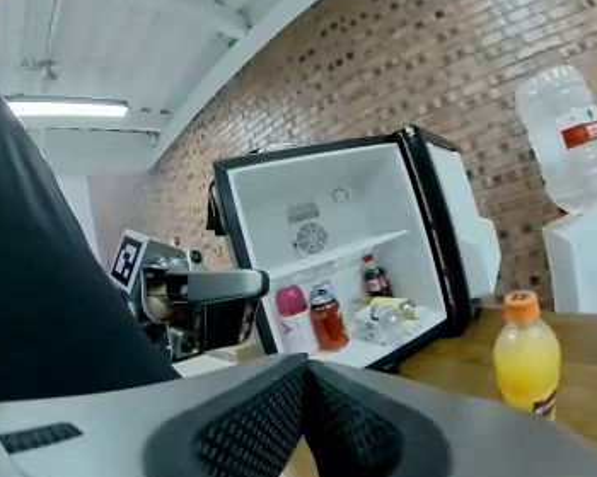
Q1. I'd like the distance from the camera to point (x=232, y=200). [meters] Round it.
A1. Approximately 0.44 m

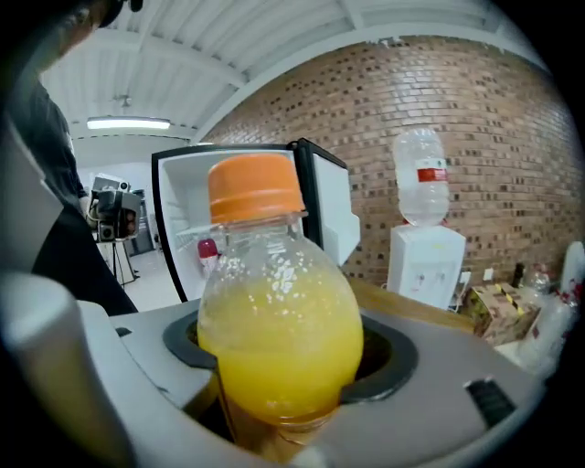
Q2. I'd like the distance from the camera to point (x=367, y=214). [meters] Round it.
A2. Approximately 0.97 m

